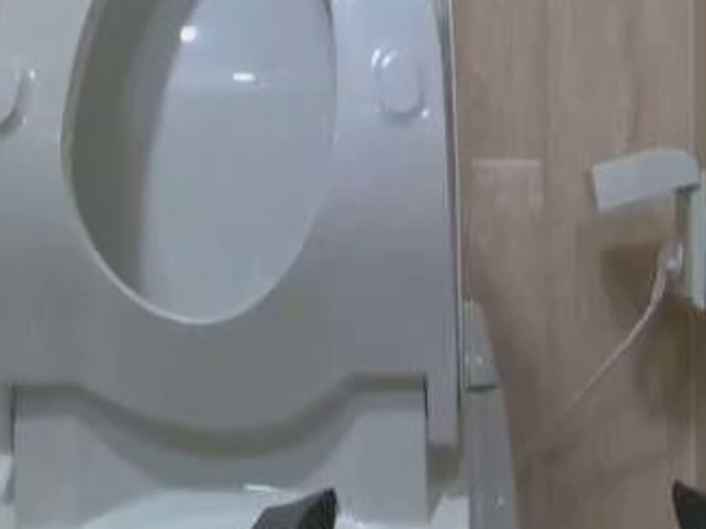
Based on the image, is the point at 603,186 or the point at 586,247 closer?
the point at 603,186

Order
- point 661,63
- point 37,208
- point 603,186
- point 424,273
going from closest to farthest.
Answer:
point 424,273 < point 37,208 < point 603,186 < point 661,63

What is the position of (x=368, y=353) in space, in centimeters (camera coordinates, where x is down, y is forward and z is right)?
(4.7, 50.9, 1.3)

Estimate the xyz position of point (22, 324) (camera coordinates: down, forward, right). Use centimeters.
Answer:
(3.4, 55.6, -23.7)

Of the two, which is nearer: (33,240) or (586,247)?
(33,240)

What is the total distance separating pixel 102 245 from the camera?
1.875ft

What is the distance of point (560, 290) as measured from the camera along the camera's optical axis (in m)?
0.816

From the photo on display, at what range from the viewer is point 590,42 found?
2.692ft

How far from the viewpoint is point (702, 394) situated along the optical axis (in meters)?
0.732

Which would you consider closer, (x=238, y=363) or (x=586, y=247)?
(x=238, y=363)

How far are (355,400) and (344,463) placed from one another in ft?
0.126

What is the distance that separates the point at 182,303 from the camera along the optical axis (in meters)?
0.581

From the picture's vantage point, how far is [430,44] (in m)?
0.495

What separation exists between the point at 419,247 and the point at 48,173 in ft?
0.891

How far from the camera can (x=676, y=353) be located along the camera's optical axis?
760 millimetres

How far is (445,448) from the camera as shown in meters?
0.521

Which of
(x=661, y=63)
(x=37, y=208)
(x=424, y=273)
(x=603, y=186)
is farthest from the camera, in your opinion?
(x=661, y=63)

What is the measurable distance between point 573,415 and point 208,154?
1.511 ft

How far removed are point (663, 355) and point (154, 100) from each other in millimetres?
573

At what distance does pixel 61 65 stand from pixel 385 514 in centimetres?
34.7

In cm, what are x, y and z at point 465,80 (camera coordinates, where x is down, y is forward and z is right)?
(-17.1, 85.1, 14.0)

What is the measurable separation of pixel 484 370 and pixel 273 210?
22.5 centimetres

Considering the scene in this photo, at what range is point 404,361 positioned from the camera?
1.654ft
